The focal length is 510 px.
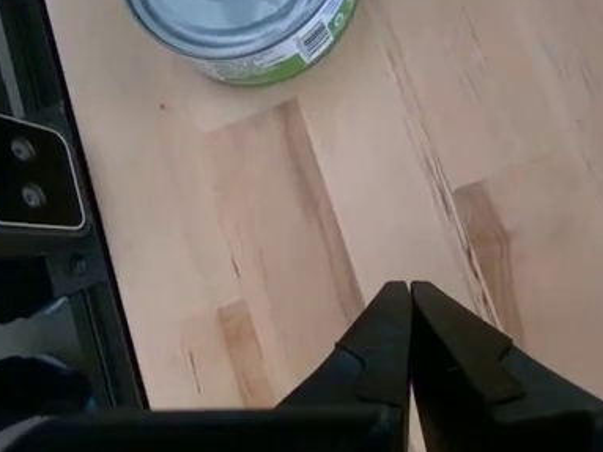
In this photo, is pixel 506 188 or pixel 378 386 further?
pixel 506 188

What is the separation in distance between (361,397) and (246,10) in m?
0.154

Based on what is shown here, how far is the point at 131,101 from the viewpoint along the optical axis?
8.82 inches

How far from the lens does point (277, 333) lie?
198 millimetres

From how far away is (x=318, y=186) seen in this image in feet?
0.650

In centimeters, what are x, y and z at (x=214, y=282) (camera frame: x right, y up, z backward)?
(-3.3, -2.2, -20.7)

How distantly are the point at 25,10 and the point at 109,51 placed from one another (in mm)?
48

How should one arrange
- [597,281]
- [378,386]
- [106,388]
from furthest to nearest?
[106,388]
[597,281]
[378,386]

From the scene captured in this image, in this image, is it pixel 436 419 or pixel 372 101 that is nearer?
pixel 436 419

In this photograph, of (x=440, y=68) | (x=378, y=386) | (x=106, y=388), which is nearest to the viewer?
(x=378, y=386)

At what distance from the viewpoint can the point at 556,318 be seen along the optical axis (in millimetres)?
170

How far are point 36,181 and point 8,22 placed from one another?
0.312 feet

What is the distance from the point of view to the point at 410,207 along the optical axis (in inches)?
7.38

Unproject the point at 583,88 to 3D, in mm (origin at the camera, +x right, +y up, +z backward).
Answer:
(102, 50, -173)

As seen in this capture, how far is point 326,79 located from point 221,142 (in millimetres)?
49

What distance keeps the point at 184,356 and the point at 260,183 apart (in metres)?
0.074

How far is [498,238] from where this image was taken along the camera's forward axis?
178mm

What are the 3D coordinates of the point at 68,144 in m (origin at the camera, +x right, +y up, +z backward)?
(-0.093, 0.033, -0.217)

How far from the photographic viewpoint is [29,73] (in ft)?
0.773

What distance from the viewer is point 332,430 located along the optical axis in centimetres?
3.5

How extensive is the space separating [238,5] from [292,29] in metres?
0.021

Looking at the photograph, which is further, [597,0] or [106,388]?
[106,388]

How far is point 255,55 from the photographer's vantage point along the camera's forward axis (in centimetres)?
17.9
